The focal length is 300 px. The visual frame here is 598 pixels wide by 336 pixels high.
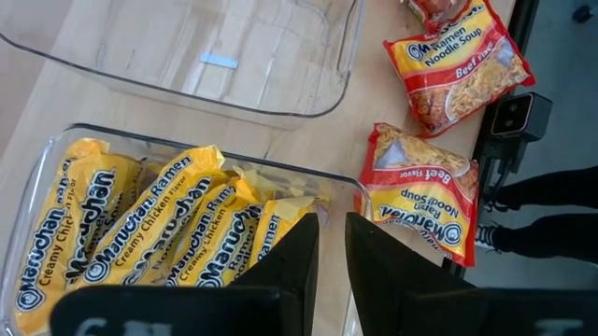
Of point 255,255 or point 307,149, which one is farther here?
point 307,149

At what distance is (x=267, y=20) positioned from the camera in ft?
1.107

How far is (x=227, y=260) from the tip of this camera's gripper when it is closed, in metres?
0.143

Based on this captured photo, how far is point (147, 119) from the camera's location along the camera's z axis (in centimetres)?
31.2

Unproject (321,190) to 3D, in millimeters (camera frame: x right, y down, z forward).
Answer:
(22, 21, 330)

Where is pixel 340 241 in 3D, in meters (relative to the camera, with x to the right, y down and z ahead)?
(0.043, 0.077, 0.334)

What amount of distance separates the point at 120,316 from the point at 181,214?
19.8 cm

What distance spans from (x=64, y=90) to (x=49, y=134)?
0.155 feet

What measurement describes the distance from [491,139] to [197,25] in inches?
14.18

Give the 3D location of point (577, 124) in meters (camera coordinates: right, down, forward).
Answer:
(1.284, -0.217, 1.391)

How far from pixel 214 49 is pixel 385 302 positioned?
0.326 metres

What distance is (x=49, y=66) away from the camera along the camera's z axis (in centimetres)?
30.1

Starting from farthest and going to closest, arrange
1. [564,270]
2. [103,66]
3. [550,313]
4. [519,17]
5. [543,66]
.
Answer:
[543,66]
[564,270]
[519,17]
[103,66]
[550,313]

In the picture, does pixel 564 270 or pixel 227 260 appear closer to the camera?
pixel 227 260

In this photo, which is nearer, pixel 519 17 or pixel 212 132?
pixel 212 132

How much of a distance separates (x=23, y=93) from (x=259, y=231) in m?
0.281

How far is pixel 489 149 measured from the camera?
360 millimetres

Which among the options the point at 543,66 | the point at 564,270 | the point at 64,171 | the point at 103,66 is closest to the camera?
the point at 64,171

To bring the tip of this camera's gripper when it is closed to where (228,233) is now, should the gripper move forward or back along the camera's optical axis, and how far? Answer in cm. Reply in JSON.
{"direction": "forward", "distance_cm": 11.5}

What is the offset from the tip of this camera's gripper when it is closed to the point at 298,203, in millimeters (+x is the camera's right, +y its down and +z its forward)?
(-13, 6, 121)

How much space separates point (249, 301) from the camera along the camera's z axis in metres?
0.035

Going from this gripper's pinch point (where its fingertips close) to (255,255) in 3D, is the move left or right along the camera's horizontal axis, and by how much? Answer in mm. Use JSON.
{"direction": "left", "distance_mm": 44}

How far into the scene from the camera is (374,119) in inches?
13.73

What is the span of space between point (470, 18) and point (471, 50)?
35 mm

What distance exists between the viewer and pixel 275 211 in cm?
22.0

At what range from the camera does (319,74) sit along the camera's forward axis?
342 mm

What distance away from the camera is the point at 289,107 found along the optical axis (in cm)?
33.5
